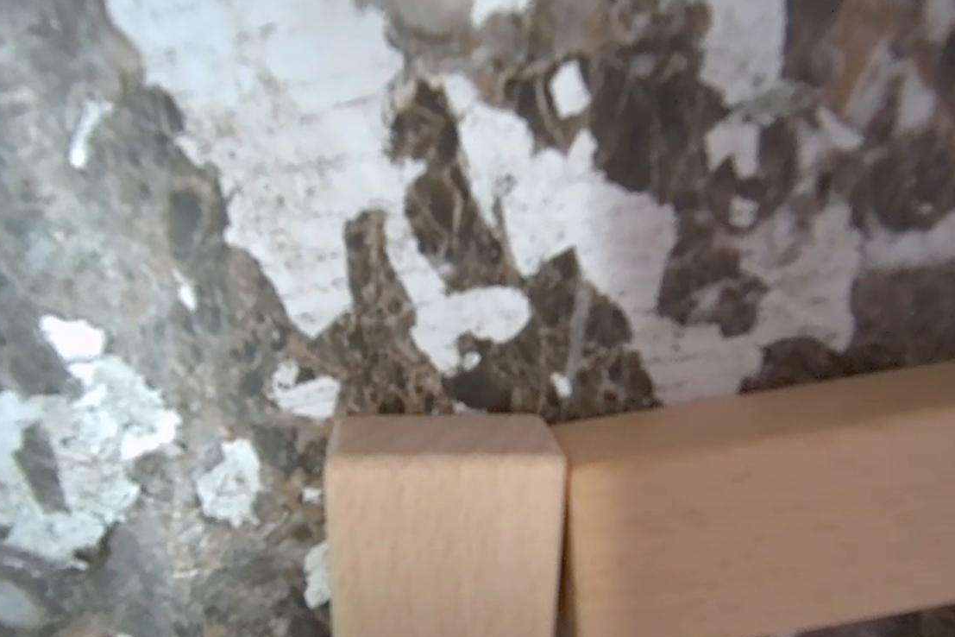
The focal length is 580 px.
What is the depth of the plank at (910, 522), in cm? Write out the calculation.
Real size ≈ 3.1 cm
Edges: (887, 373), (924, 606)
Apparent size = √((924 - 887)² + (606 - 373)²) = 236 px
Distance from the camera = focal length · real size / apparent size = 580 · 3.1 / 236 = 7.6 cm
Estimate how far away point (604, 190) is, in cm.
7.4
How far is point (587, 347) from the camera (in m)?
0.081
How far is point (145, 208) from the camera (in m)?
0.071
